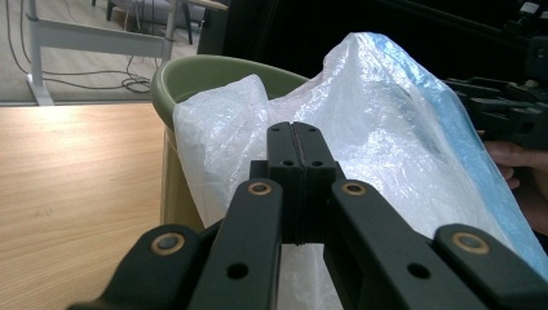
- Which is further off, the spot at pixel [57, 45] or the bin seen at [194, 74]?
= spot at pixel [57, 45]
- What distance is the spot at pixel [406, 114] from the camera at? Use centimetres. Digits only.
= 17.0
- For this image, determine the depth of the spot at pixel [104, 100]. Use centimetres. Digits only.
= 174.1
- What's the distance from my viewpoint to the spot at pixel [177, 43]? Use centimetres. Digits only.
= 331.6
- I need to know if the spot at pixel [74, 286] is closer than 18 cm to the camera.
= Nope
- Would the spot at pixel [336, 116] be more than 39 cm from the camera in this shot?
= Nope
